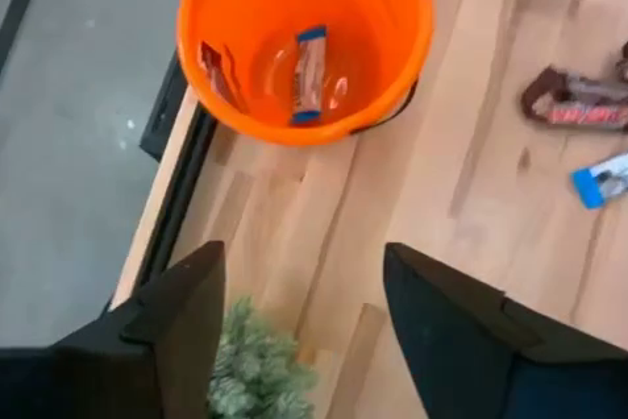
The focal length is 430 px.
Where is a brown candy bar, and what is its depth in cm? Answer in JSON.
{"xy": [566, 100], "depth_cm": 35.4}
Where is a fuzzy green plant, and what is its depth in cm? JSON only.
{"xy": [261, 384], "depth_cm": 28.7}
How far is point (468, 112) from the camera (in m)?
0.382
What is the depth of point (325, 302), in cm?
38.6
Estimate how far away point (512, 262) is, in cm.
36.4
